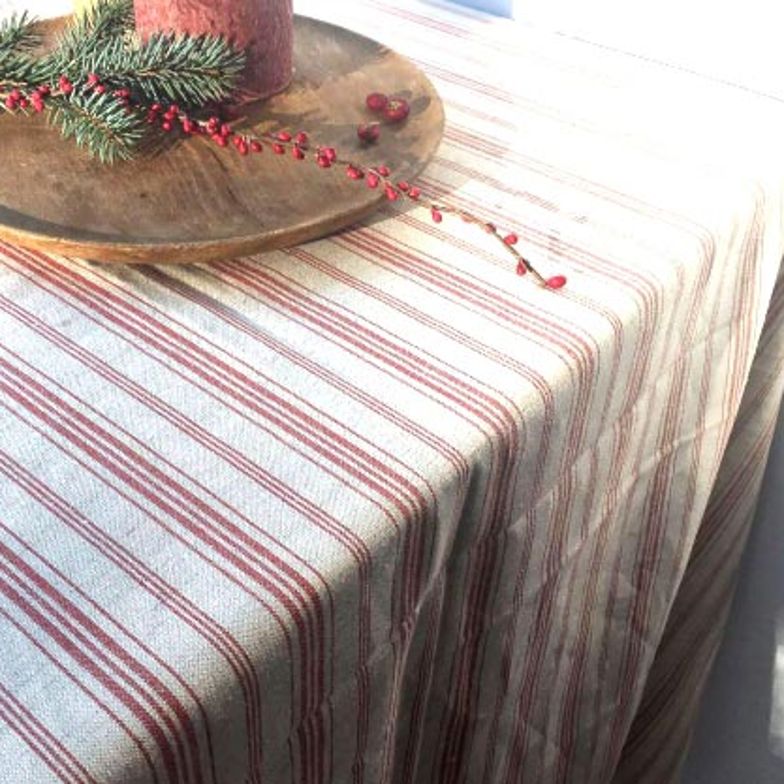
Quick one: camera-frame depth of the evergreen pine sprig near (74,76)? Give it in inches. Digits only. 37.9
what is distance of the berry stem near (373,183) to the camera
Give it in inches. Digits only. 37.6
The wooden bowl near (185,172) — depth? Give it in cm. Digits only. 95.9
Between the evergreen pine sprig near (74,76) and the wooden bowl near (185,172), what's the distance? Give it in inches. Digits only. 3.4
